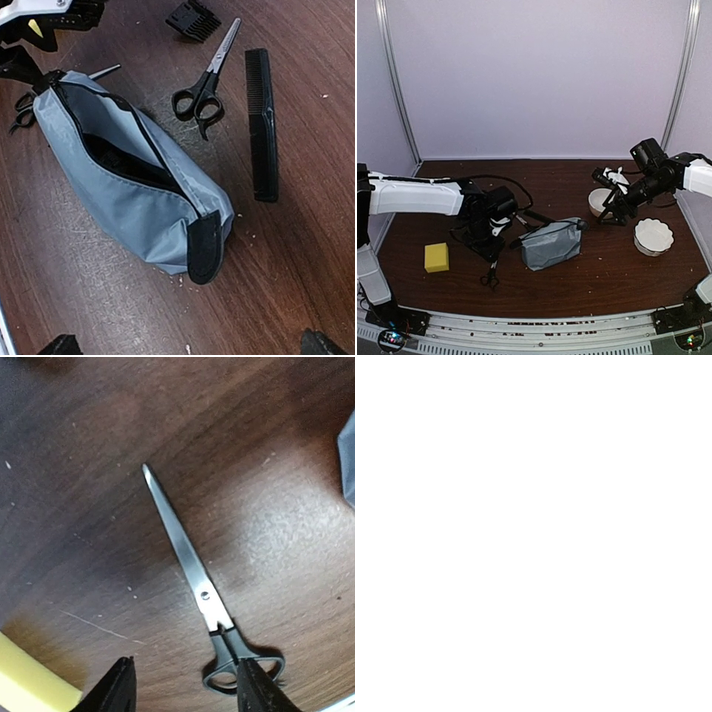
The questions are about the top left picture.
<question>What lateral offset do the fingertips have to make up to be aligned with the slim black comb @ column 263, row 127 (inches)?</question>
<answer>2.8 in to the right.</answer>
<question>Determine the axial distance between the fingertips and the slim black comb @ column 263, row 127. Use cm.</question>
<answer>Approximately 21.4 cm.</answer>
